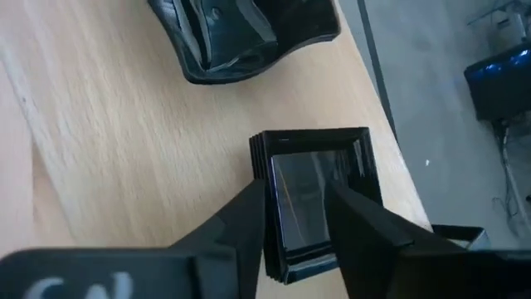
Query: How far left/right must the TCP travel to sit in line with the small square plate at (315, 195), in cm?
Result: 1.2 centimetres to the right or so.
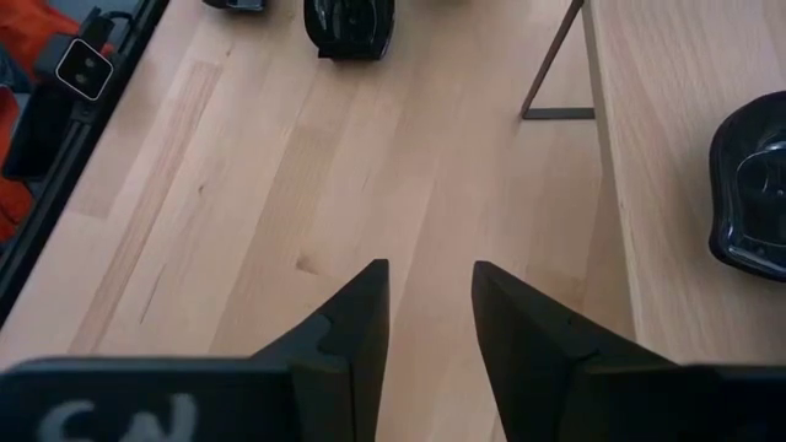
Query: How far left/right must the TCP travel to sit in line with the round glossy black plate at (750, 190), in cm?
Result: 13.4 centimetres to the right or so.
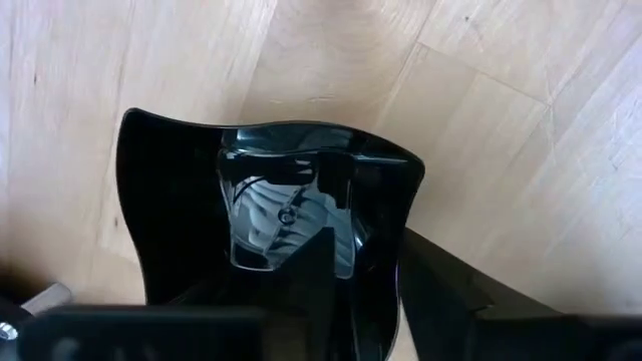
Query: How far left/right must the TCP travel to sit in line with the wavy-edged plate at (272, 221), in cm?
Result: 2.7 centimetres to the left or so.
